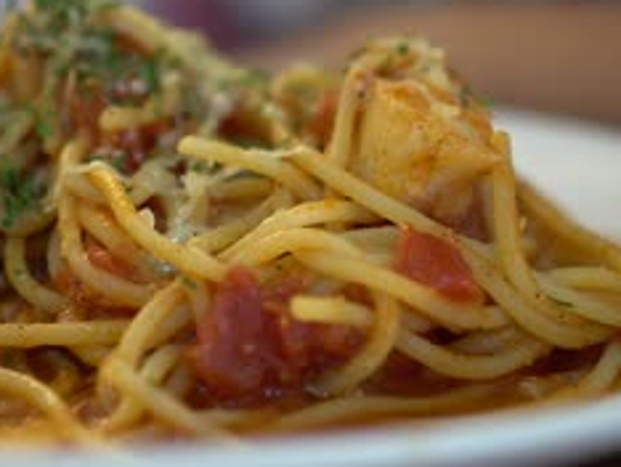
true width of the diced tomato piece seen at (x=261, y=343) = 0.023 m
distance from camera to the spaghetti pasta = 0.321 m
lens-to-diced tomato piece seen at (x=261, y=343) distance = 0.301 m
